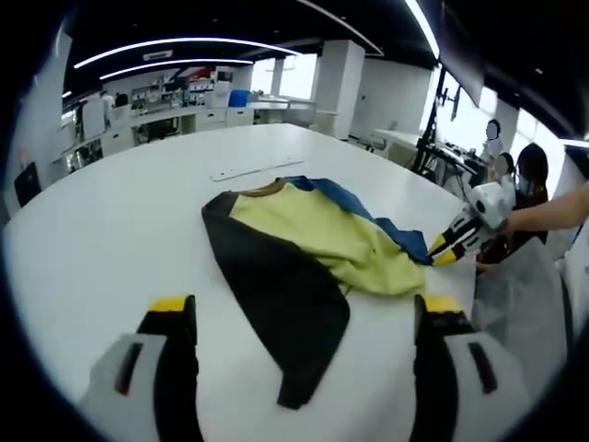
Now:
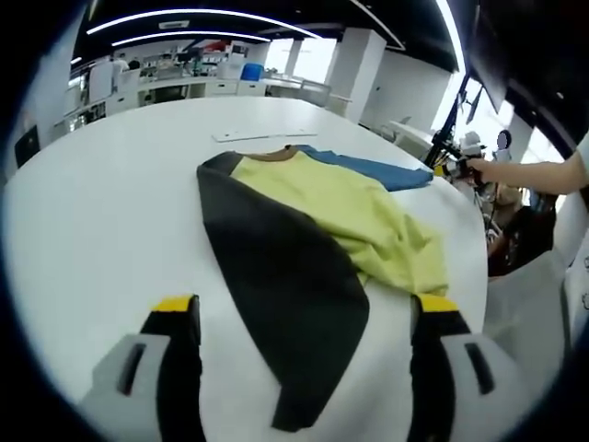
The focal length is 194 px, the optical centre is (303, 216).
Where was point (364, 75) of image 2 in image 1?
[348, 86]
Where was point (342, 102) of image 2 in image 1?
[330, 117]
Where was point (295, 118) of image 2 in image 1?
[283, 146]
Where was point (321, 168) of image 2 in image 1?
[307, 197]
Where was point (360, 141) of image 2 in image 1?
[346, 160]
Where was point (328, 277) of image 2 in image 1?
[313, 289]
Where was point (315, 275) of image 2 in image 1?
[303, 289]
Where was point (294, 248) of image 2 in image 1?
[286, 269]
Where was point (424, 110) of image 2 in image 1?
[410, 113]
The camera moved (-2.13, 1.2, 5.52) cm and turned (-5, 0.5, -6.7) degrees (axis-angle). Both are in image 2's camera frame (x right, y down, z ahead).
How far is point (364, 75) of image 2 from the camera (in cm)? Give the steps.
In image 1: (348, 86)
Lens distortion: too large to triangulate
Depth ≈ 340.3 cm
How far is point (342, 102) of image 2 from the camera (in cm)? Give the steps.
In image 1: (330, 117)
Lens distortion: too large to triangulate
Depth ≈ 348.0 cm
